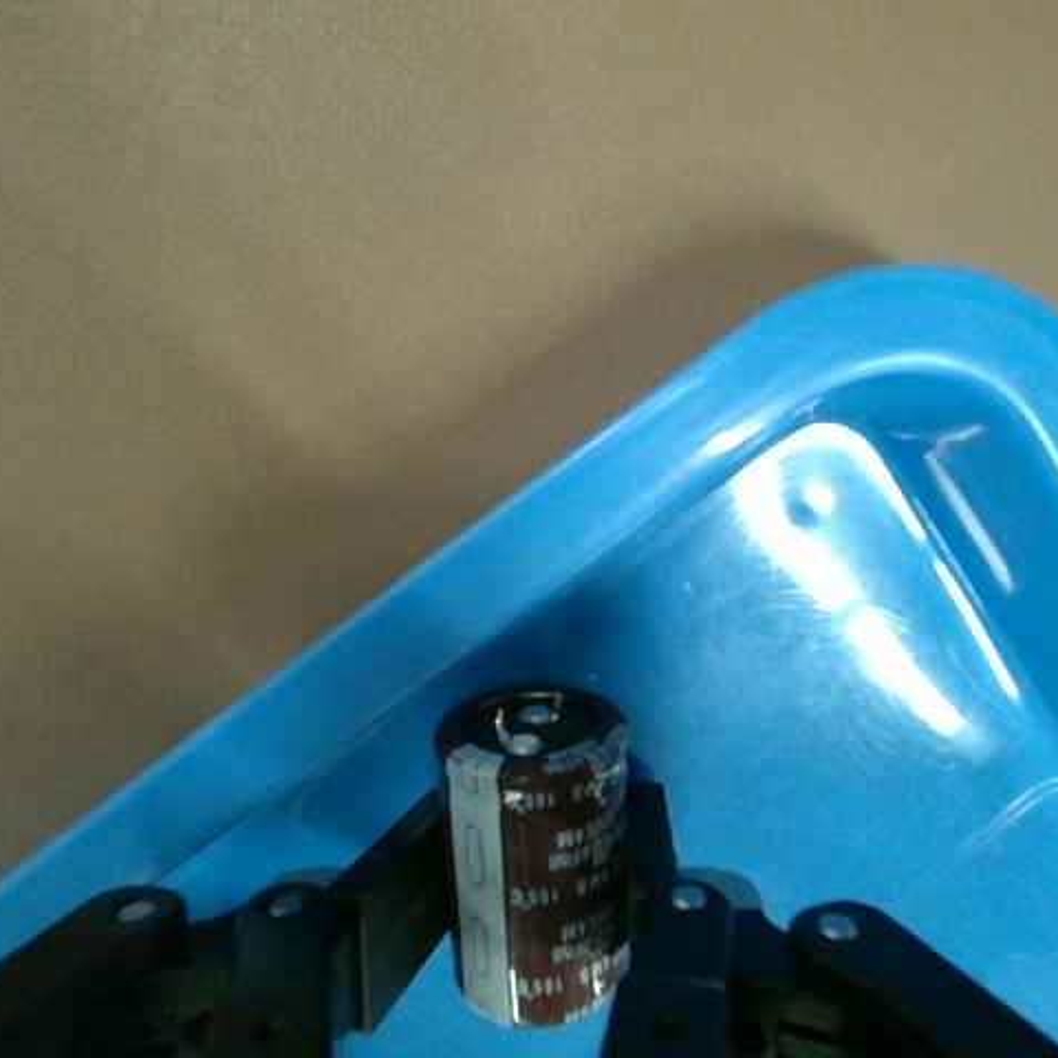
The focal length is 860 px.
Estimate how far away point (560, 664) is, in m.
0.147
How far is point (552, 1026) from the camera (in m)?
0.128
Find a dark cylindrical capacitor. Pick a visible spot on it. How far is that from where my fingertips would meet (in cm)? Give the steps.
Where the fingertips would meet: at (537, 861), depth ≈ 16.4 cm
Dark cylindrical capacitor: at (532, 759), depth ≈ 12.0 cm
Forward = object depth − fingertip depth = 12.0 − 16.4 = -4.4 cm
Right of the fingertips ≈ 0.2 cm
Down from the fingertips ≈ -3.1 cm
Straight-line distance = √(forward² + right² + down²) = √((-4.4)² + 0.2² + (-3.1)²) = 5.4 cm
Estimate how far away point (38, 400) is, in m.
0.131
